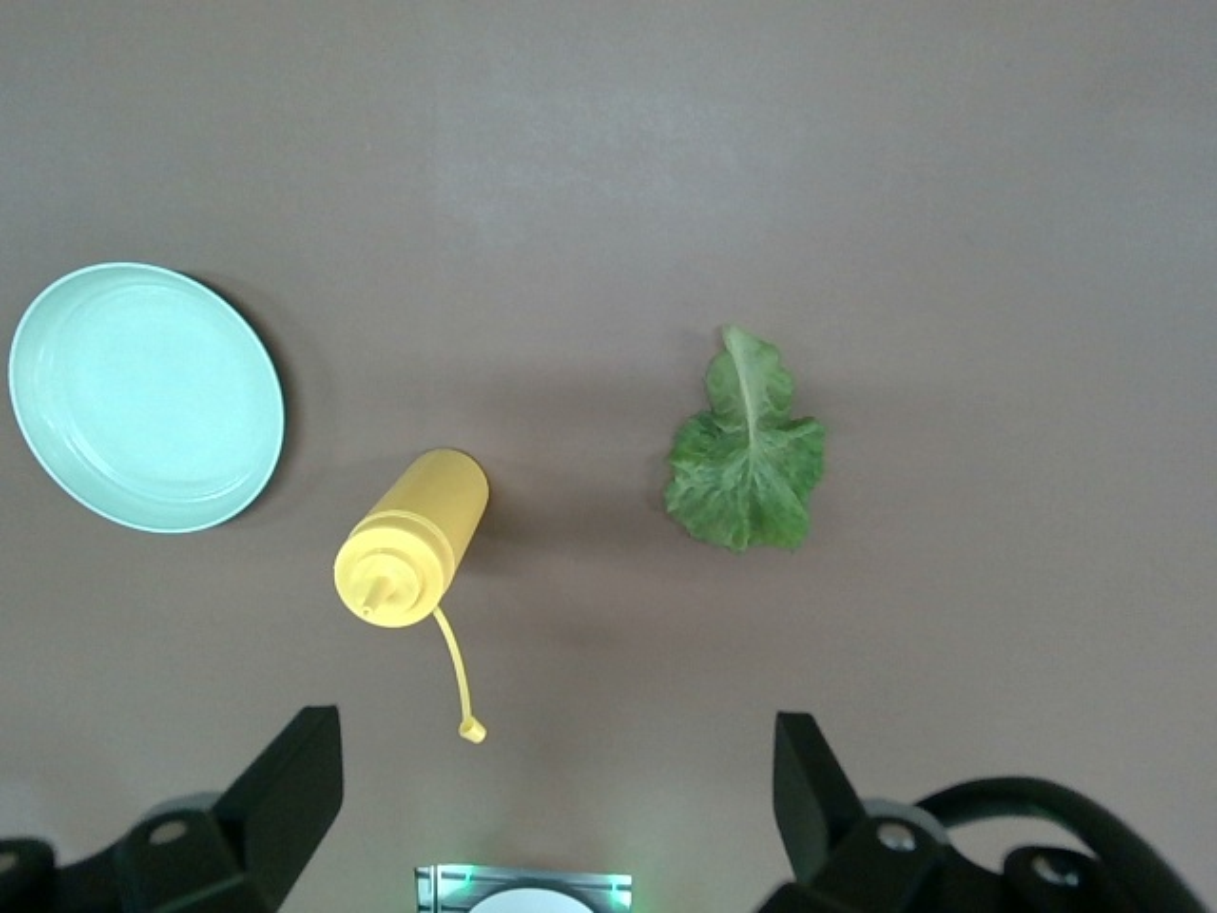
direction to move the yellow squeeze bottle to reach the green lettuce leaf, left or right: right
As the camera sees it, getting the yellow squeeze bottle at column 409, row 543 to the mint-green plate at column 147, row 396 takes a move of 24 centimetres left, 9 centimetres up and 15 centimetres forward.
